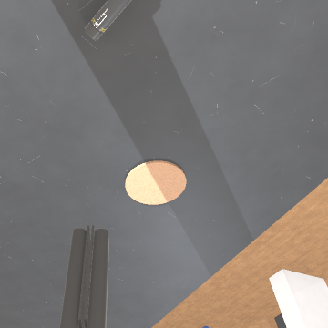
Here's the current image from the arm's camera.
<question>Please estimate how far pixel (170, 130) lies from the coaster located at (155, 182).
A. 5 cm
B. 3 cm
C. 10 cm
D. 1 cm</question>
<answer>C.</answer>
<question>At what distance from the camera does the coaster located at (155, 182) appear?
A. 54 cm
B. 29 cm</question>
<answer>A.</answer>
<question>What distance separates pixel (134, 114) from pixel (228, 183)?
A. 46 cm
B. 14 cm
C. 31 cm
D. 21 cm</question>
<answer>D.</answer>
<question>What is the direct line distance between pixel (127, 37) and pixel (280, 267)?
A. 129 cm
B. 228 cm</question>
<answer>B.</answer>
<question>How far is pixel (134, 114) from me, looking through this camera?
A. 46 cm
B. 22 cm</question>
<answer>A.</answer>
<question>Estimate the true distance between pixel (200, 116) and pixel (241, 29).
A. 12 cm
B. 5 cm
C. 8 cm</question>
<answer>A.</answer>
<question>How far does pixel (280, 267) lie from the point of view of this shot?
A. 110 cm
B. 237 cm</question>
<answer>B.</answer>
